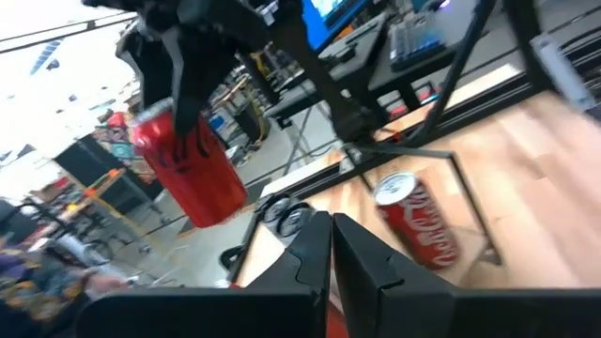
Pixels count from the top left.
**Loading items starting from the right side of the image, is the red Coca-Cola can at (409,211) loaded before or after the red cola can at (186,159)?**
before

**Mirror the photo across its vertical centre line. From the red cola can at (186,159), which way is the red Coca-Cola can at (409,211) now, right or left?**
left

